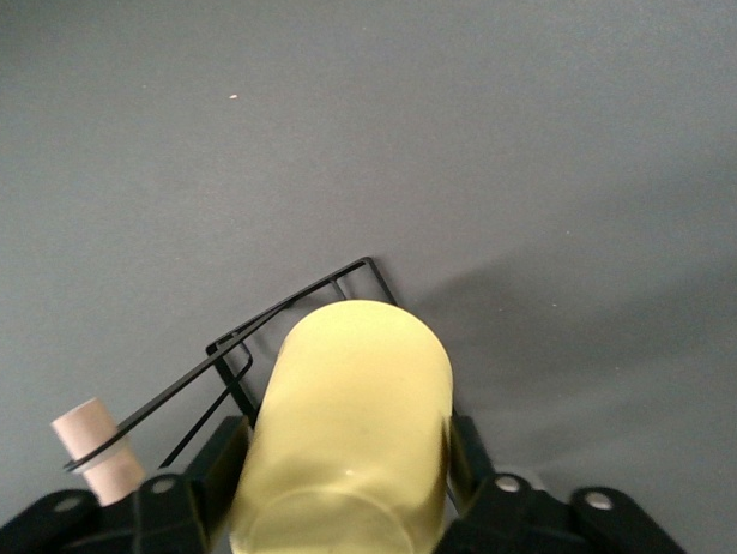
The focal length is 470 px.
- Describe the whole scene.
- A pale yellow, rounded cylindrical object sits between two black gripper fingers at the bottom of the view. Behind it is a black wire frame with a light wooden cylindrical piece at its left end. The rest of the view is a plain grey surface with soft shadows and a few tiny specks.
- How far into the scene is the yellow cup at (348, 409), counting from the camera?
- 13.4 cm
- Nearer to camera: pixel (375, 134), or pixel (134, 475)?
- pixel (134, 475)
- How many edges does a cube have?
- Twelve edges
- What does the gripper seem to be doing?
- It seems to be gripping a cup, perhaps to place it on a rack or lift it off one.
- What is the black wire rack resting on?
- The black wire rack is resting on a plain grey surface.
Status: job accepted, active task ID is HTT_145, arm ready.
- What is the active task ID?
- HTT_145
